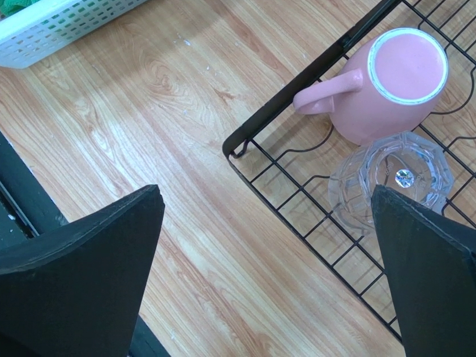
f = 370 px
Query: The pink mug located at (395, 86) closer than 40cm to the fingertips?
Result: Yes.
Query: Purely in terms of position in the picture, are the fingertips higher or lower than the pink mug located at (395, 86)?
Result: Lower.
